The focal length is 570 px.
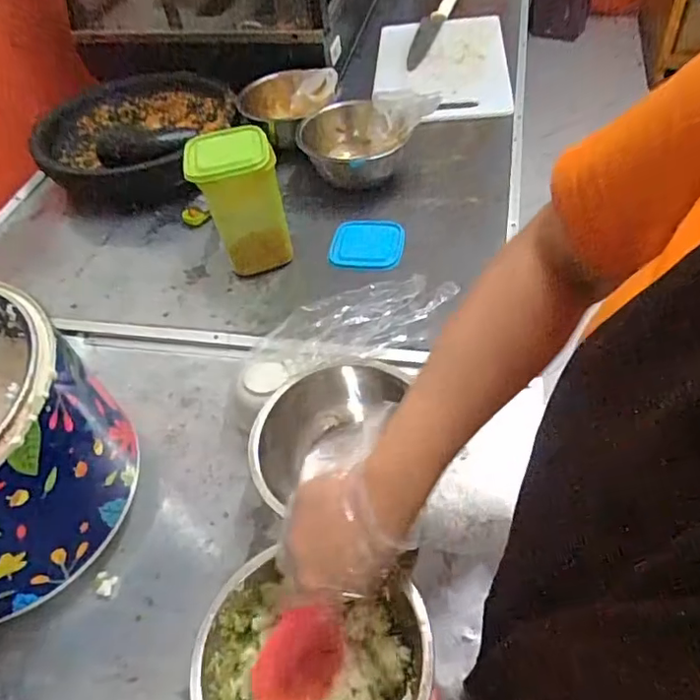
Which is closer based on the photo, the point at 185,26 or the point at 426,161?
the point at 426,161

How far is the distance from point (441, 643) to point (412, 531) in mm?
149

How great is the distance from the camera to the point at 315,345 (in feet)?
1.866

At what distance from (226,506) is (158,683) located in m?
0.158

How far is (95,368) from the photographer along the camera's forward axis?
71.7cm

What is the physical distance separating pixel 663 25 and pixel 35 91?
2112 millimetres

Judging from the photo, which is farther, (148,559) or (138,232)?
(138,232)

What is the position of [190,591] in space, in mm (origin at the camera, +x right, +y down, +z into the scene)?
(-146, 222, 531)

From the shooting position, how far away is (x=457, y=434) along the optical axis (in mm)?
382

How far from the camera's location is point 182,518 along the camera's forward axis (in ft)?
1.907

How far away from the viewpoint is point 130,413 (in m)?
0.664

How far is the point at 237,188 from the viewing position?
2.436 feet

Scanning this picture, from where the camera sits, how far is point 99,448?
0.513 metres

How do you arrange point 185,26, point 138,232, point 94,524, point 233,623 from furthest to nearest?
point 185,26
point 138,232
point 94,524
point 233,623

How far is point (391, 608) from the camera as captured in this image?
45.9cm

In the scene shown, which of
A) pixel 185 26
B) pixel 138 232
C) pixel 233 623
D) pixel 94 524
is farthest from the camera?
pixel 185 26

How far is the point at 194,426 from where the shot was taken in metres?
0.642

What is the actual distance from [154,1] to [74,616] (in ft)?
3.873

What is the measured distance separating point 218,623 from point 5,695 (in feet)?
0.688

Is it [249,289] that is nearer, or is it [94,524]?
[94,524]

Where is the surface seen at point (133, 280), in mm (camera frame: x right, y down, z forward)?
(-296, -96, 807)

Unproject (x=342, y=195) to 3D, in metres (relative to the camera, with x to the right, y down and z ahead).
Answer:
(-0.010, -0.231, 0.862)

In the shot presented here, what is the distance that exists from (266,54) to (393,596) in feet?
3.046
